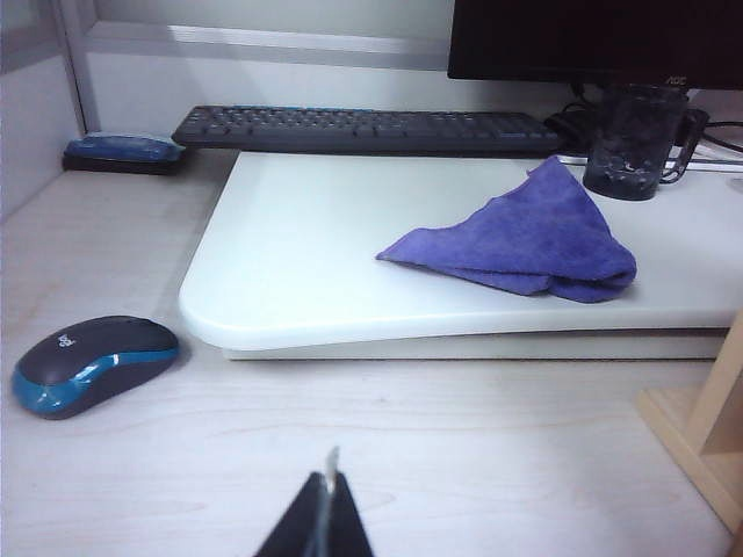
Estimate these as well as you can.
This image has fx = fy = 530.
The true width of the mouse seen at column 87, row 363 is two inches.
